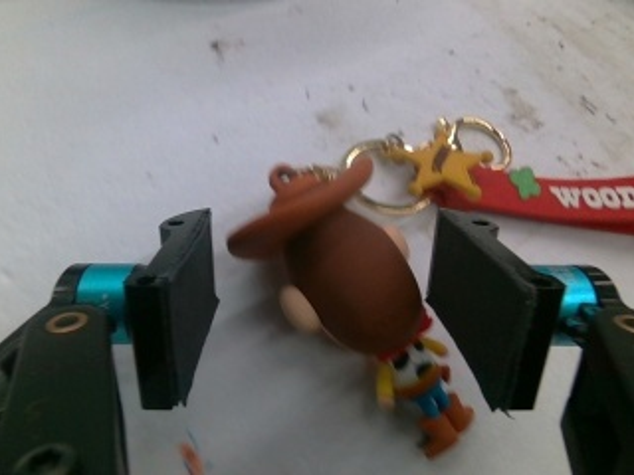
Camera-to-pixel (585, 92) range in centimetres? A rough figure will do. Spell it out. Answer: eighteen centimetres
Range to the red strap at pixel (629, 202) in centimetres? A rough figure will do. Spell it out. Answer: fifteen centimetres
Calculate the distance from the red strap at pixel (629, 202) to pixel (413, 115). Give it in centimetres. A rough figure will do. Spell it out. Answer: seven centimetres
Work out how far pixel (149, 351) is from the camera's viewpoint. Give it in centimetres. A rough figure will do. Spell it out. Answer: seven centimetres
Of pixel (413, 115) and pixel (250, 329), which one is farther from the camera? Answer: pixel (413, 115)
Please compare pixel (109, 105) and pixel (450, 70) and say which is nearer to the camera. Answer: pixel (109, 105)
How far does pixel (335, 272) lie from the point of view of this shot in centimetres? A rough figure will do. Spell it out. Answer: nine centimetres
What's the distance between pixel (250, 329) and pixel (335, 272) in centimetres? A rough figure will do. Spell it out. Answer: three centimetres
